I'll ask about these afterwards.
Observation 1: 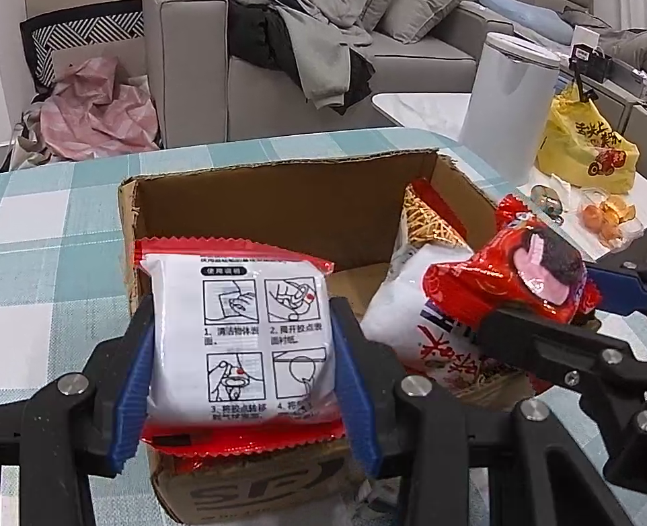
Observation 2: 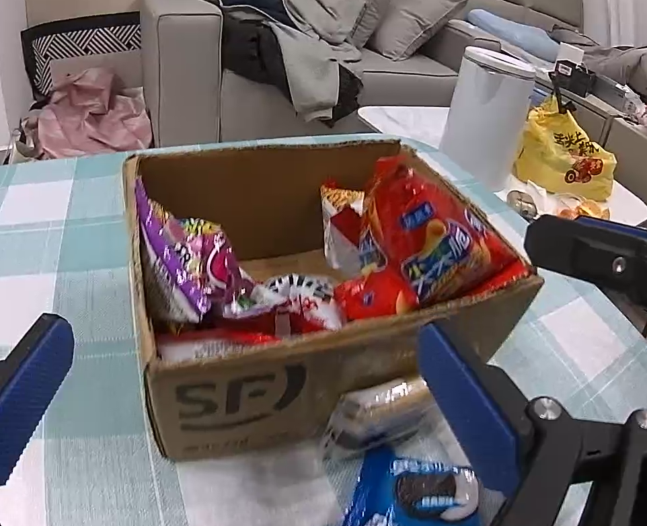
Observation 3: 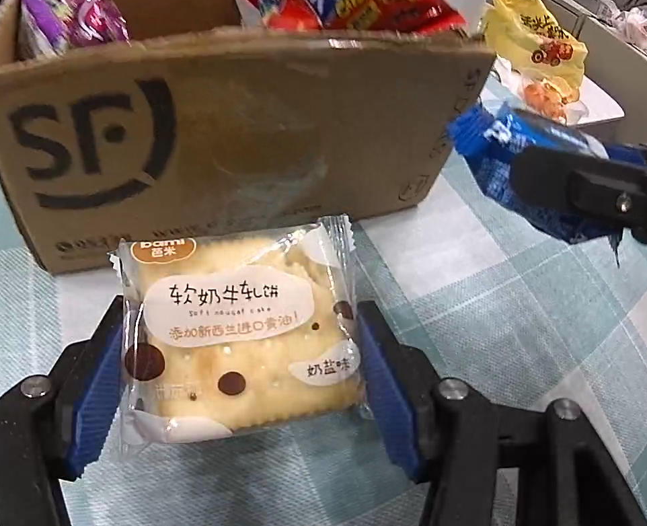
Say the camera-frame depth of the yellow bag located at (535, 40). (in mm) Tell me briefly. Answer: Depth: 683 mm.
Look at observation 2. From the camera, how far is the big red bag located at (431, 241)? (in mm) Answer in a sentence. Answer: That's 174 mm.
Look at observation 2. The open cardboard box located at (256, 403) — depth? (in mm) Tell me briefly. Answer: Around 181 mm.
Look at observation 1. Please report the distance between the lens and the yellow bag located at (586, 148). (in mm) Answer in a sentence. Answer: It's about 706 mm away.
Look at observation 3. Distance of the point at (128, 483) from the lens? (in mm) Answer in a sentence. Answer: I'd estimate 126 mm.
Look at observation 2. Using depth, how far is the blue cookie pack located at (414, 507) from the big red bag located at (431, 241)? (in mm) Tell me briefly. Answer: Around 140 mm.
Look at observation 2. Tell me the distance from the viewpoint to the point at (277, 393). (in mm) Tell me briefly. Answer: 179 mm from the camera.
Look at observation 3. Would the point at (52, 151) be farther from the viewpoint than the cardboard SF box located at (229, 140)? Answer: No.
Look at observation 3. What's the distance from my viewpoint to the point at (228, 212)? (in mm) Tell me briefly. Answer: About 177 mm.
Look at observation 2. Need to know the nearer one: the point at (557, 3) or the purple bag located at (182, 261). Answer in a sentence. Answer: It's the purple bag located at (182, 261).
